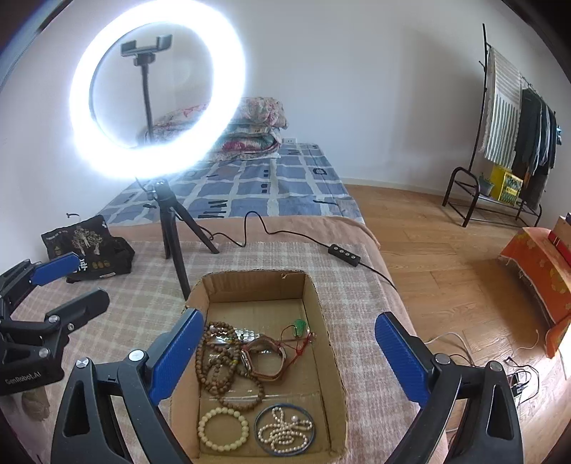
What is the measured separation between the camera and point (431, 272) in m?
0.875

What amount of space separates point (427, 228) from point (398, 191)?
1.774ft

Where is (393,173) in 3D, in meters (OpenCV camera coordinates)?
(0.865, -0.605, 1.575)

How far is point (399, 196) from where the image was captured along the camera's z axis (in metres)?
1.524

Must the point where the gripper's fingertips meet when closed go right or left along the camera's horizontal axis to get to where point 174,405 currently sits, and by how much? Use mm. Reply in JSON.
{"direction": "left", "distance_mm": 118}

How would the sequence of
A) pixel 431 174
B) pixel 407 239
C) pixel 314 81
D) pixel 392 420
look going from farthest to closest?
pixel 431 174 → pixel 314 81 → pixel 407 239 → pixel 392 420

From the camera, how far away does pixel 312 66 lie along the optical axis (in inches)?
42.94

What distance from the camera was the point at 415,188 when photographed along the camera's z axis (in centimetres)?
163.9

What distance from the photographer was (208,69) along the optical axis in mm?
1020

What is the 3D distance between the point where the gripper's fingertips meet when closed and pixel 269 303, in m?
0.222

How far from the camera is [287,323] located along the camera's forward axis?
31.4 cm

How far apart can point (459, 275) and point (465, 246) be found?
353mm

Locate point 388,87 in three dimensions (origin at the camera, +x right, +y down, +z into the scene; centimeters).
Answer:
(73.1, -115.1, 114.0)

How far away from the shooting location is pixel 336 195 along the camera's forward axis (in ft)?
2.390

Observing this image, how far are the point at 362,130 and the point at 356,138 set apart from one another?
7.9 centimetres

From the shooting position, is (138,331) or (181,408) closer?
(181,408)

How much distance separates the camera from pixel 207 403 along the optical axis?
0.210m

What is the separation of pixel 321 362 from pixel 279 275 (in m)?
0.141

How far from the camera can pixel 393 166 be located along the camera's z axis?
5.049 feet

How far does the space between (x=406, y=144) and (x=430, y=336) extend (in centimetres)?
144.7

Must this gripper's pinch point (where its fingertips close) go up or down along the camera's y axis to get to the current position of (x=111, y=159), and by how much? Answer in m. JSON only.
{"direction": "up", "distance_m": 0.165}

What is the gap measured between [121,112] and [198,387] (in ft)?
3.774

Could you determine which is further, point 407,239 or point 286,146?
point 286,146

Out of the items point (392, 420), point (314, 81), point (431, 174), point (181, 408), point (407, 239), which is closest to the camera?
point (181, 408)

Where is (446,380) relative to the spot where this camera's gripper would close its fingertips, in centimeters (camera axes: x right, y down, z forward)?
(5.4, 0.9, -7.9)

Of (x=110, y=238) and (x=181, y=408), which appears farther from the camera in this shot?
(x=110, y=238)

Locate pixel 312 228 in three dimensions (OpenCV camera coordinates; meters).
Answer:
(0.061, -0.047, 0.523)
